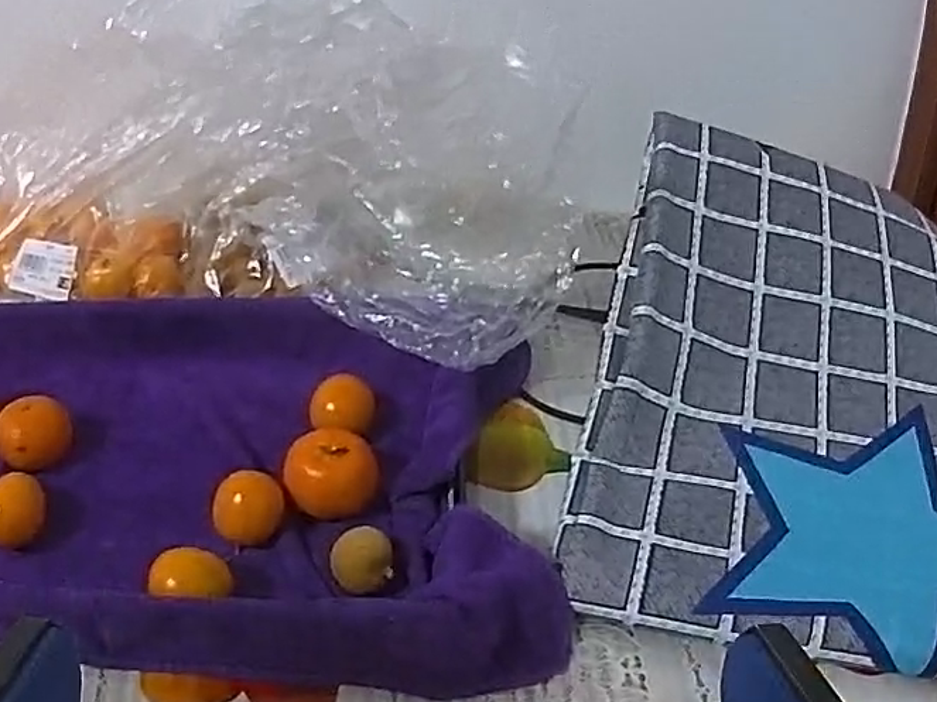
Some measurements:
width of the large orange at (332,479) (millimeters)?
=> 43 millimeters
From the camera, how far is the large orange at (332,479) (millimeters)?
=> Approximately 379 millimeters.
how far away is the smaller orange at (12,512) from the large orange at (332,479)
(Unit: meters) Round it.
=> I get 0.15 meters.
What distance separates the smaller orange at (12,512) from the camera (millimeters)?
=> Roughly 371 millimeters from the viewpoint.
